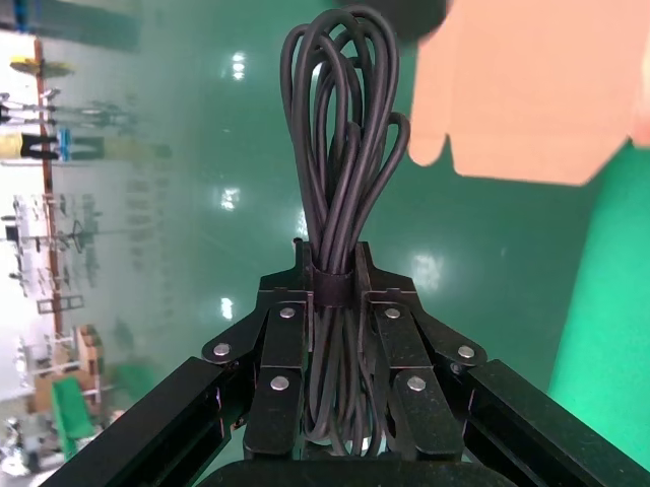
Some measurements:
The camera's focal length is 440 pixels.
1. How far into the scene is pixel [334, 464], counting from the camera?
70mm
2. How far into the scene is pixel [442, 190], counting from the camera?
561mm
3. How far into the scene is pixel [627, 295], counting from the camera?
432mm
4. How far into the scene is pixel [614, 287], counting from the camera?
438mm
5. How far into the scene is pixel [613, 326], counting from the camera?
442mm
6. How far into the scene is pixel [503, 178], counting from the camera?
504mm
